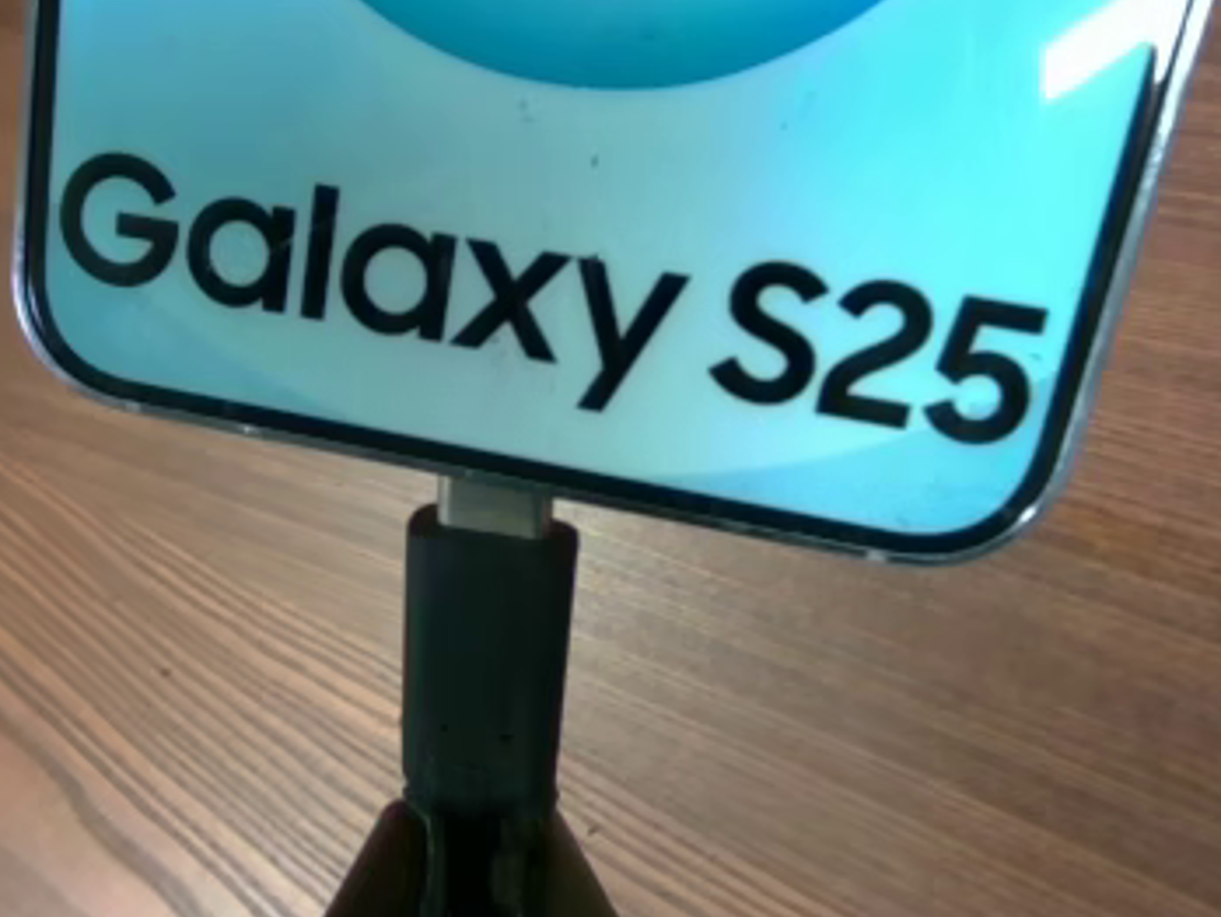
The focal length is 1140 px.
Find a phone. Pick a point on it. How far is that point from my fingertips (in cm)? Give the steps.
Where the fingertips would meet: pixel (472, 854), depth ≈ 9.5 cm
Phone: pixel (600, 131), depth ≈ 6.7 cm
Forward = object depth − fingertip depth = 6.7 − 9.5 = -2.8 cm
Right of the fingertips ≈ 0.8 cm
Down from the fingertips ≈ -5.3 cm
Distance = √(forward² + right² + down²) = √((-2.8)² + 0.8² + (-5.3)²) = 6.0 cm
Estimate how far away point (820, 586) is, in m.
0.36
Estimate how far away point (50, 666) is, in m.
0.51
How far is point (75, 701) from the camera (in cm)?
49.4
